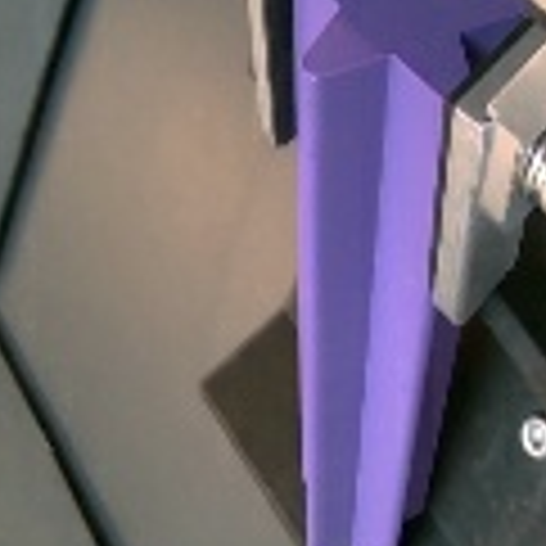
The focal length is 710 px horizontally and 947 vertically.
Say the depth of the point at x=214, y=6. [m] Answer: 0.304 m.
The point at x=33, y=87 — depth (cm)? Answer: 37.1 cm.
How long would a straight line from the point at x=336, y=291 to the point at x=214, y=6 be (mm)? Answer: 177 mm.
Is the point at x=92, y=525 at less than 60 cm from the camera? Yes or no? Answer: Yes.
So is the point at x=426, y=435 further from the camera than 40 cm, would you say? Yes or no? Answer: No.
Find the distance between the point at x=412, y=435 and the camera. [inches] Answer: 6.8 in.
